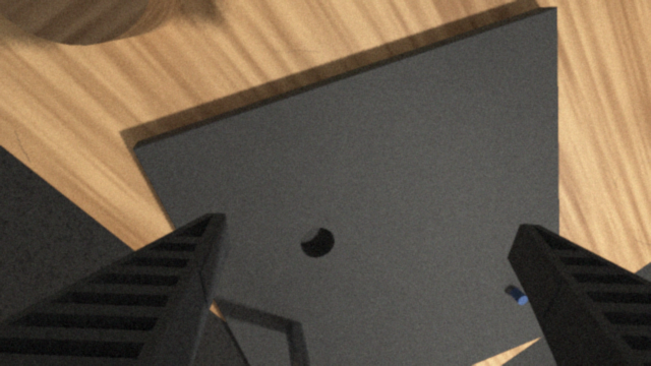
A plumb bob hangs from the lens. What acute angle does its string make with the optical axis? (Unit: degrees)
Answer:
26°
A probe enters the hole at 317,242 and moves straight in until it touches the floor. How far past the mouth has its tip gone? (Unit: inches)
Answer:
0.4 in
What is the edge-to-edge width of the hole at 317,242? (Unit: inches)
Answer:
0.7 in
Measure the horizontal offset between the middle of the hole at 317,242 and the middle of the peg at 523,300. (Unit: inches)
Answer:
5.4 in
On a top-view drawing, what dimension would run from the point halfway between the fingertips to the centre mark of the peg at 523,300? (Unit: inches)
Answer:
6.7 in
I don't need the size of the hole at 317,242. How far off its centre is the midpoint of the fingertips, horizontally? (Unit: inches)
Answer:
2.3 in
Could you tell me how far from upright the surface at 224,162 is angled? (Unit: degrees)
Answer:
90°
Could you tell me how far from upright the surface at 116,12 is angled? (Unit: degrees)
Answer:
90°
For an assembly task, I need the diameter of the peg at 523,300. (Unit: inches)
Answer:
0.3 in
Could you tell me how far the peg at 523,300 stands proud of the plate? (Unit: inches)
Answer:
0.3 in
